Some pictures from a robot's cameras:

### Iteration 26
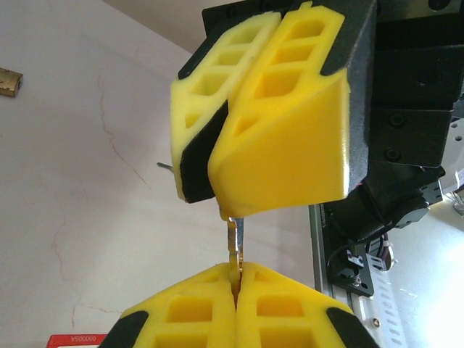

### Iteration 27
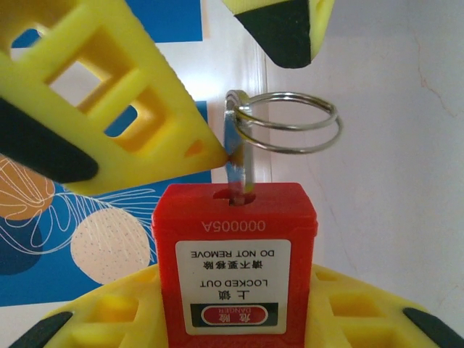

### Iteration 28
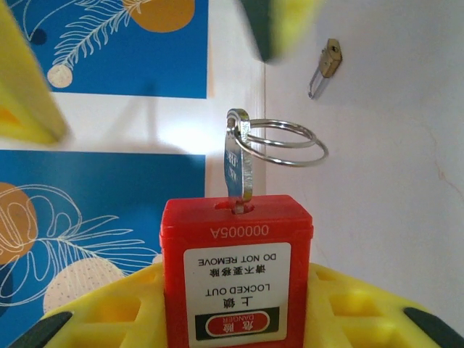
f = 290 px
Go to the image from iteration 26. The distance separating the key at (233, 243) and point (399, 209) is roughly 305 mm.
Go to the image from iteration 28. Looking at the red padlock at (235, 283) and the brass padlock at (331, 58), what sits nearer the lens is the red padlock.
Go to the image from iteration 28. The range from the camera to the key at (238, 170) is 84 mm.
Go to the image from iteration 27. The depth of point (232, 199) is 70 mm.
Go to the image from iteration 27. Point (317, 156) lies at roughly 328 mm from the camera.
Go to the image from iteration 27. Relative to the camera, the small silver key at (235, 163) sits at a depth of 69 mm.
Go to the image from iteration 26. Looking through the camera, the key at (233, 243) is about 79 mm away.
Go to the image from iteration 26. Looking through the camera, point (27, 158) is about 252 mm away.
